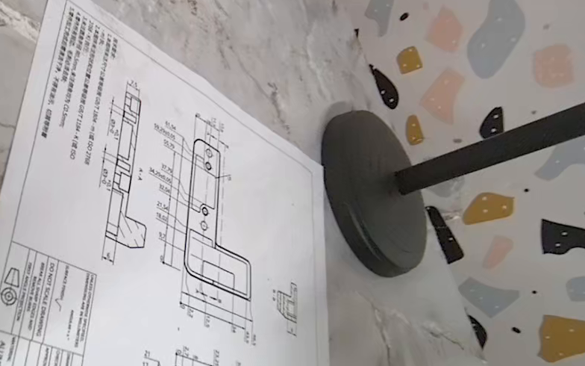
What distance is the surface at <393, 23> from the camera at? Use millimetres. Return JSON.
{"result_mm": 536}
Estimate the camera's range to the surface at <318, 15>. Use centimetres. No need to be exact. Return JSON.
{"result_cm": 43}
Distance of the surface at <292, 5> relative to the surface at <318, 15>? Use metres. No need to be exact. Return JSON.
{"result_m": 0.04}
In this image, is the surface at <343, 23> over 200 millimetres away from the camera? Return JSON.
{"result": true}
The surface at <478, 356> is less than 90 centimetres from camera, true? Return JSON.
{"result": true}
